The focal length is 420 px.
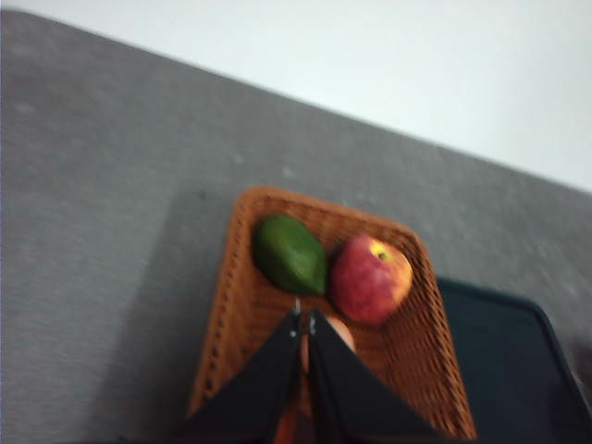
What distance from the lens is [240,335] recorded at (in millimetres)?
327

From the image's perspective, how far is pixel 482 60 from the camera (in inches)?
25.18

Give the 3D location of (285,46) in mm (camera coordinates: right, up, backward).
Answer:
(-34, 260, -628)

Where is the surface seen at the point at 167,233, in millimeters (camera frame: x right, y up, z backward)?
(-136, -12, -410)

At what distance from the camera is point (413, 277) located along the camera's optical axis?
41.1 cm

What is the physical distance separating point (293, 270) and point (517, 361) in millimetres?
269

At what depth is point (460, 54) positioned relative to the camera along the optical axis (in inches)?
24.92

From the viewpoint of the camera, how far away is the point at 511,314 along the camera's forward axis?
0.493m

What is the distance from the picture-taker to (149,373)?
31.6cm

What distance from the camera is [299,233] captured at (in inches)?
14.75

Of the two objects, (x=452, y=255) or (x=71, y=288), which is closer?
(x=71, y=288)

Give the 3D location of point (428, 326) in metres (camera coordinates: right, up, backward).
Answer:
(0.105, -0.091, -0.368)

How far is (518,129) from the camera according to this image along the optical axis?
72.6 centimetres

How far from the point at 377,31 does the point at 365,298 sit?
1.398ft

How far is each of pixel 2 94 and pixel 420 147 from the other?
1.936ft

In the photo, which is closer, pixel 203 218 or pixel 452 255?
pixel 203 218

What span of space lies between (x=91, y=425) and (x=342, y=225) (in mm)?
264

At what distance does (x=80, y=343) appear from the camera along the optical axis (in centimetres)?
31.4

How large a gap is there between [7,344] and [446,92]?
648mm

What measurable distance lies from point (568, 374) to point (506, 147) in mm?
428

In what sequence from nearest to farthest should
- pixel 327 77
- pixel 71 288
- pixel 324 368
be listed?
1. pixel 324 368
2. pixel 71 288
3. pixel 327 77

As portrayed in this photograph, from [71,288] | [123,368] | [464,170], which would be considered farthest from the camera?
[464,170]

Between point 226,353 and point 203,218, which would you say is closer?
point 226,353
